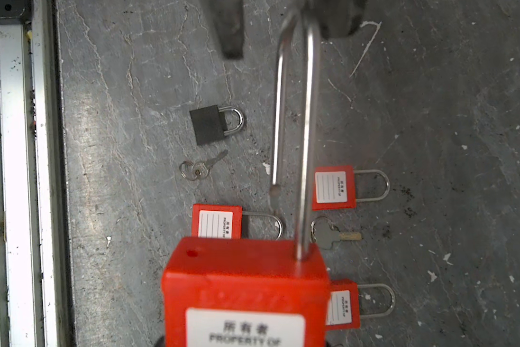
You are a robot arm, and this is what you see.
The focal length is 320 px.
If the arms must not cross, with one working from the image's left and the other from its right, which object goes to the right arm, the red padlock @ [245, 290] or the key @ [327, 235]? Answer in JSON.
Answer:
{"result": "the key"}
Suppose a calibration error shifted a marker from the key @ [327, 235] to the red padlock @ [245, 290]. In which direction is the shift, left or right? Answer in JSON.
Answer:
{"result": "left"}
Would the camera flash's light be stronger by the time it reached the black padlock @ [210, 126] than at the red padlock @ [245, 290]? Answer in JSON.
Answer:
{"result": "no"}
